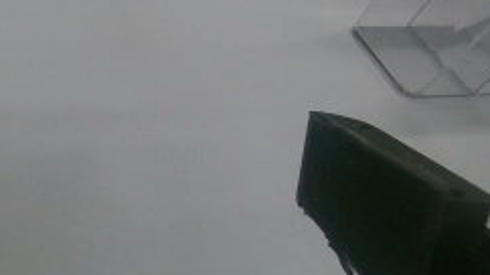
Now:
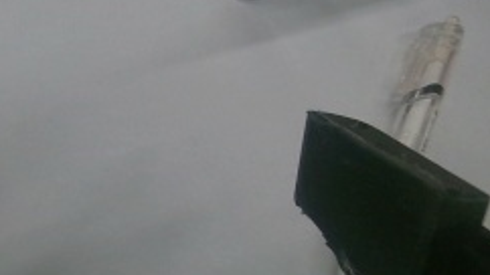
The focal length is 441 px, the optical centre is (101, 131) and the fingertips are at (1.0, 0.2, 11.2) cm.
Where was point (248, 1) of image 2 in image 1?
[409, 98]
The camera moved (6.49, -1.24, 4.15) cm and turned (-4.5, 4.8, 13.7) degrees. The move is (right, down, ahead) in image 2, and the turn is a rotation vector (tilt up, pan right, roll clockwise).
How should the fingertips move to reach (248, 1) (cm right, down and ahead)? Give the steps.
Match in image 1: (409, 98)
Lens distortion: small
Corrected for the turn = (409, 98) rotated by (4.5, -4.8, -13.7) degrees = (342, 0)
Parallax in x = 342 - 248 = 94 px
Pixels from centre = 342 - 101 = 241 px
Depth = (focal length × move right - pixels from centre × move ahead) / parallax = (441 × 6.49 - 241 × 4.15) / 94 = (2862.09 - 1000.15) / 94 = 1861.94 / 94 = 19.8 cm
Right of the camera = (x - centre x) × depth / focal length = (248 - 101) × 19.8 / 441 = 6.6 cm
Down from the camera = (y - centre y) × depth / focal length = (1 - 131) × 19.8 / 441 = -5.8 cm
Offset = (right, down, depth) - fingertips = (6.6, -5.8, 19.8) - (1.0, 0.2, 11.2) = (5.6, -6.0, 8.6) cm
Between the fingers? no
